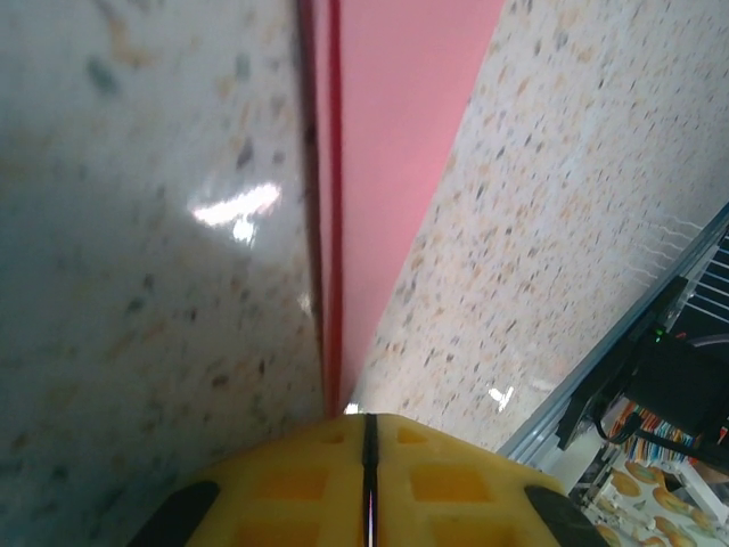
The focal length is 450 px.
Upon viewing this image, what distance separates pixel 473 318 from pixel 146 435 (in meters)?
0.082

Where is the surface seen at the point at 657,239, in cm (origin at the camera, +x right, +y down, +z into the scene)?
(16.9, -1.9, 25.3)

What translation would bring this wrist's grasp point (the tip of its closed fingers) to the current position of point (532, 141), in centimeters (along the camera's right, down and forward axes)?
(3.4, -6.2, 0.1)

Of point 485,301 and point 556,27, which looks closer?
point 556,27

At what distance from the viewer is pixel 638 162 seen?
0.155 meters

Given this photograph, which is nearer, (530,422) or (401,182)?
(401,182)

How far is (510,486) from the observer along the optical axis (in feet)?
0.201

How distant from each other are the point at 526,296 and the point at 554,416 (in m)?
0.188

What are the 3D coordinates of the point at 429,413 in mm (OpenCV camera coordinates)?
(19, 40, 126)

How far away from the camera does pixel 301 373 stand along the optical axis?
75mm

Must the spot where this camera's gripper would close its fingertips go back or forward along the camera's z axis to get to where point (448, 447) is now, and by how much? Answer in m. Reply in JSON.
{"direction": "back", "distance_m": 0.020}

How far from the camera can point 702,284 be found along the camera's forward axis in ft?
1.921

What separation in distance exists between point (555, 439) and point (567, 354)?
0.479 feet

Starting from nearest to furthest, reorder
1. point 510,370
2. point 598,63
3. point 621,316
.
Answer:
point 598,63
point 510,370
point 621,316

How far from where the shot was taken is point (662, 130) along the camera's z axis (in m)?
0.158

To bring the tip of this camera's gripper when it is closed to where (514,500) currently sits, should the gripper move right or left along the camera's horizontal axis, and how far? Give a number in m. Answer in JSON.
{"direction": "right", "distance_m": 0.019}

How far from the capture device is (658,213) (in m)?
0.221

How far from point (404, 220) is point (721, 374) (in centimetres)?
36.2

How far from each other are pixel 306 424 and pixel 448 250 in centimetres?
4.4

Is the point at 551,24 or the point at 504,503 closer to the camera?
the point at 504,503

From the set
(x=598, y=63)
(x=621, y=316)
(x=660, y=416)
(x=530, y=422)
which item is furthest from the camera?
(x=660, y=416)

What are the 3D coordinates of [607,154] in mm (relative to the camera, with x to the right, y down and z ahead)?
(72, -35, 130)

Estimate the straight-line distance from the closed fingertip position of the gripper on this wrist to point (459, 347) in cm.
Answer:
3.8

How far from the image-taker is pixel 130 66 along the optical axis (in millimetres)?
38

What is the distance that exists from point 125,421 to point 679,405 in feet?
1.249

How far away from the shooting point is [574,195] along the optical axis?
4.95 inches

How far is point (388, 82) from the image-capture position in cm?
5.7
